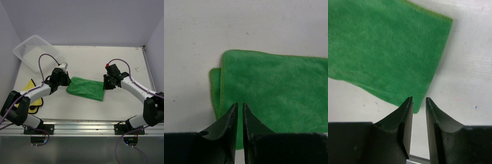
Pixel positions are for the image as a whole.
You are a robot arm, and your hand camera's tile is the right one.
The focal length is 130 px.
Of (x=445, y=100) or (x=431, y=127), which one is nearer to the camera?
(x=431, y=127)

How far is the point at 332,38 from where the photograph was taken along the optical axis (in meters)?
0.213

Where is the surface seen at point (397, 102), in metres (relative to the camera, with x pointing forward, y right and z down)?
(0.239, -0.022, 0.036)

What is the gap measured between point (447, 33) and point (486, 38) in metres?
0.051

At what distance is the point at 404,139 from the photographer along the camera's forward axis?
2.63 inches

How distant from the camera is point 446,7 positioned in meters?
0.164

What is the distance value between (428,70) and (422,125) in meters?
0.121

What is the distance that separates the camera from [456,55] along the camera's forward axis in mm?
185

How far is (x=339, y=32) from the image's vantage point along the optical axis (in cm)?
20.5

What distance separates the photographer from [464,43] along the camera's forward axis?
176mm

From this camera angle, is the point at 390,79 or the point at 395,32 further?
the point at 390,79

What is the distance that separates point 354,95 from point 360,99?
14 mm

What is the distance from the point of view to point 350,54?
0.706 ft

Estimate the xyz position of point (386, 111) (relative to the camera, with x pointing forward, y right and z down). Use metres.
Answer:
(0.269, -0.047, 0.059)

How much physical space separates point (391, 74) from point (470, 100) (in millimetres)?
132

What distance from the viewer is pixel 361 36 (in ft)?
0.646

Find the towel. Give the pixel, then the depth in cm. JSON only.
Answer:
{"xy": [376, 48], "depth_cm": 19.8}

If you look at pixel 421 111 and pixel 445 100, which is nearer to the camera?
pixel 445 100
